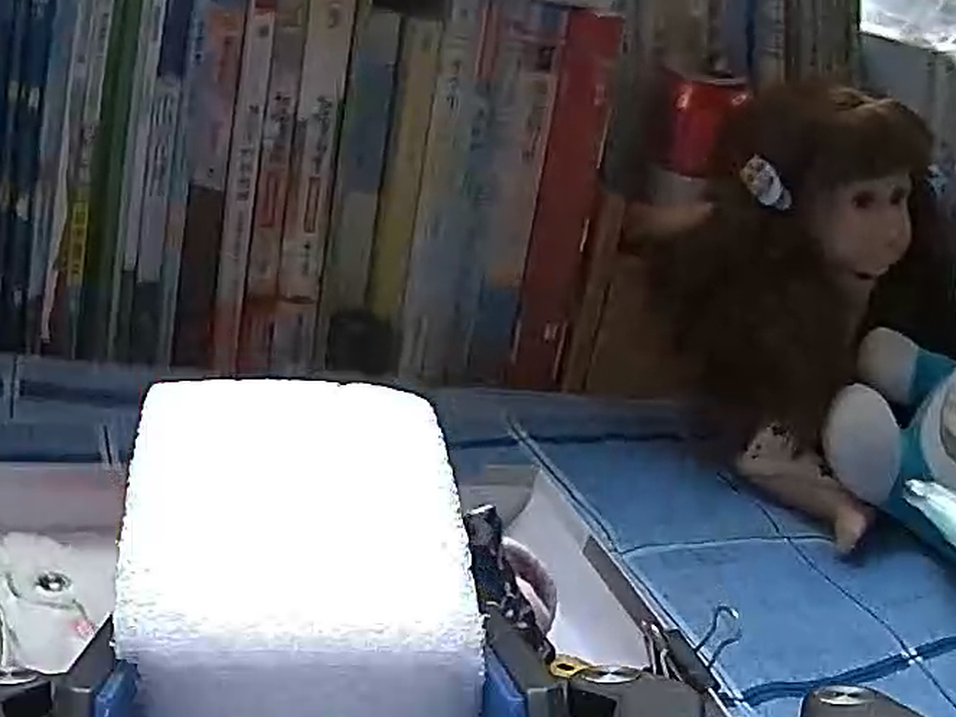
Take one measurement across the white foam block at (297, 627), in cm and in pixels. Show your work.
Real size ~ 4.5 cm
Endpoints: (116, 627), (482, 627)
Size in the image = 482 - 116 = 366 px
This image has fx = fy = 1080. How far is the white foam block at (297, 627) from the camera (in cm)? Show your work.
Distance = focal length * real size / size in the image = 1080 * 4.5 / 366 = 13.3 cm
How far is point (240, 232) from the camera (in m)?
0.58
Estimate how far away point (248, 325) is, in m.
0.61
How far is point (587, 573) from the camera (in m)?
0.42
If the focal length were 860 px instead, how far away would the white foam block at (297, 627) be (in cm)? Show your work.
Distance = focal length * real size / size in the image = 860 * 4.5 / 366 = 10.6 cm
